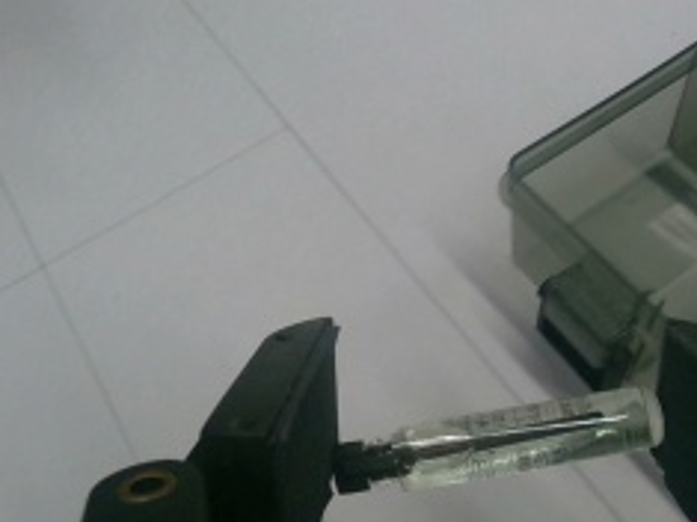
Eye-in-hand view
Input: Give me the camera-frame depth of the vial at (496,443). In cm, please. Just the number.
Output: 8.3
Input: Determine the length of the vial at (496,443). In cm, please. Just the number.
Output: 4.3
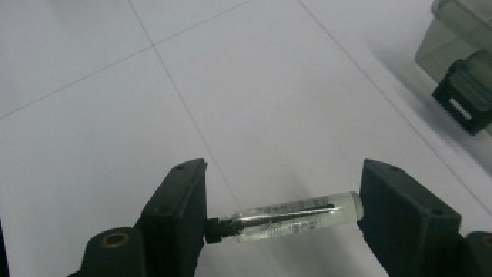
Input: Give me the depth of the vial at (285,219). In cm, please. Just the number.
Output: 8.3
